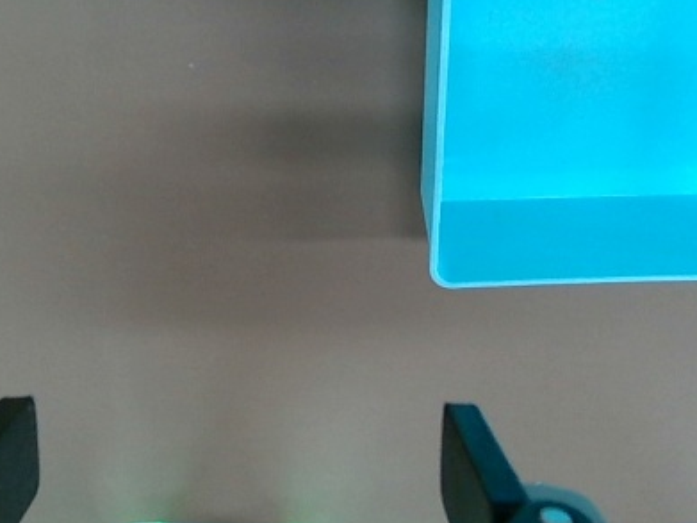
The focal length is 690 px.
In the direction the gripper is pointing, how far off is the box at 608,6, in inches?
12.1 in.
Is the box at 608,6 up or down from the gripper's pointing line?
Up.
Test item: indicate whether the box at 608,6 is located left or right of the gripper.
Right.
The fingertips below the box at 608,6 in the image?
Yes.
